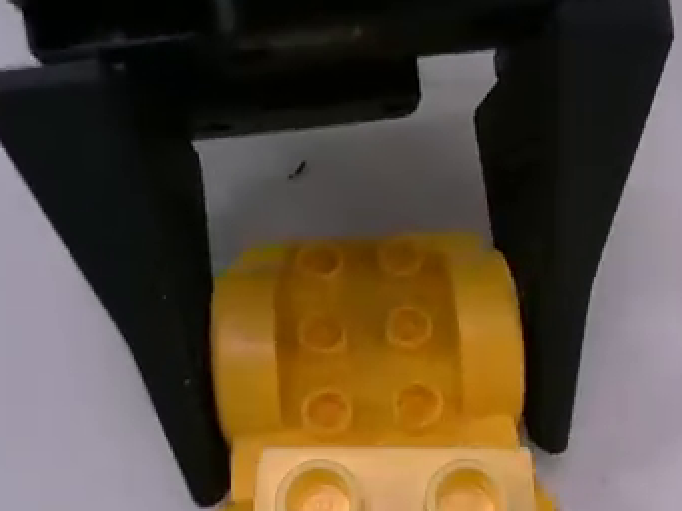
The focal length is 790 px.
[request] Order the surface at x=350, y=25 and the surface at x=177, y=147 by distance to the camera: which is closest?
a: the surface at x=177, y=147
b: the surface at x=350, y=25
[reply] b
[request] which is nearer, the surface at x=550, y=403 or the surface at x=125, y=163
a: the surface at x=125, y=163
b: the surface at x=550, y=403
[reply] a
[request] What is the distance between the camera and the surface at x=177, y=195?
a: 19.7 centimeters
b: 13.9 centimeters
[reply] b
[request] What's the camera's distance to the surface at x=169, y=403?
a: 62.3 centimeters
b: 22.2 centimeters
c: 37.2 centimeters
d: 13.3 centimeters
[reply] d
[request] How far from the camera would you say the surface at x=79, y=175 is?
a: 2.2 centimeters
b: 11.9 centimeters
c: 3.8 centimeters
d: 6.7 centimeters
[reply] b
